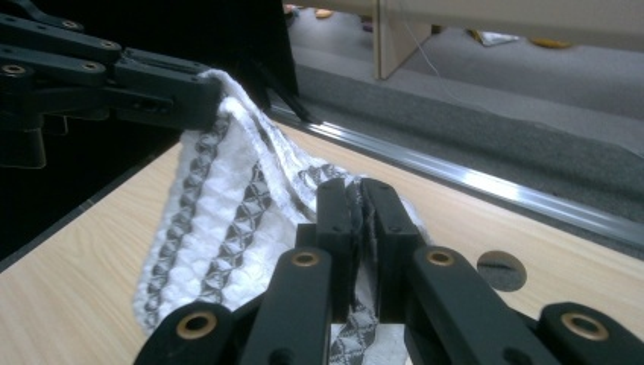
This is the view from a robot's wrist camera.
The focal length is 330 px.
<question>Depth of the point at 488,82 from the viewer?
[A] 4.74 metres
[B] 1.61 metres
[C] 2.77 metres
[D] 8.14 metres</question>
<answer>B</answer>
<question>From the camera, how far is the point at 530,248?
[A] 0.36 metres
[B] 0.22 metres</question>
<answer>A</answer>
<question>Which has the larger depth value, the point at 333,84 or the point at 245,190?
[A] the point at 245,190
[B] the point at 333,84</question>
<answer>B</answer>
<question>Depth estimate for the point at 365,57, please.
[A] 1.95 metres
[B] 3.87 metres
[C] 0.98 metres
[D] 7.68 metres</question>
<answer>A</answer>
